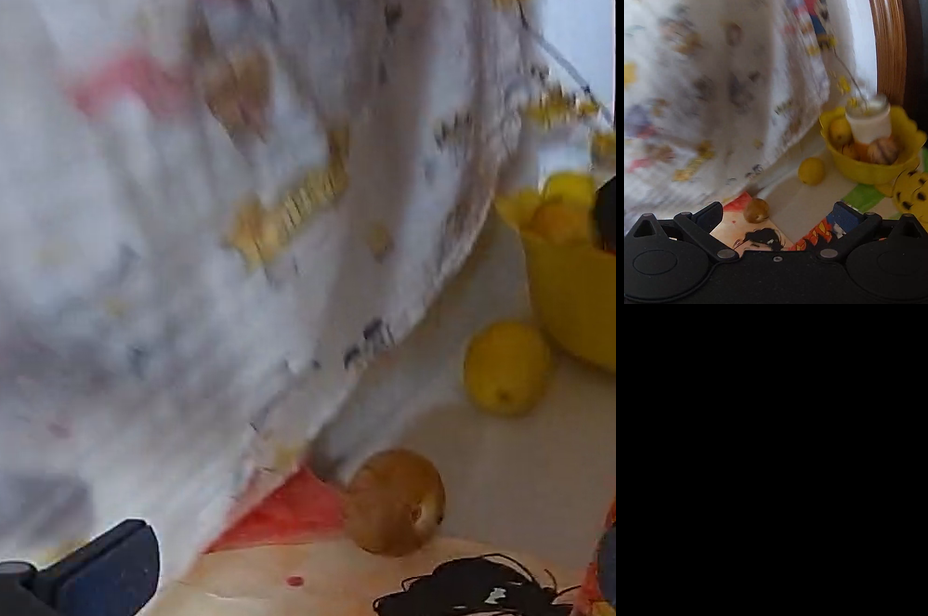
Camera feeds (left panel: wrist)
Operator: What would you say the width of the yellow lemon at [505, 366] is, in millimetres?
Robot: 55 mm
Operator: Would a 100 mm slot accommodate the brown round fruit at [397, 501] widthwise? (yes/no)
Robot: yes
Operator: Depth-wise, the yellow lemon at [505, 366] or the brown round fruit at [397, 501]: which comes first?
Robot: the brown round fruit
Operator: Depth estimate for the patterned white cloth at [48, 87], please. Measure in millimetres.
Robot: 128 mm
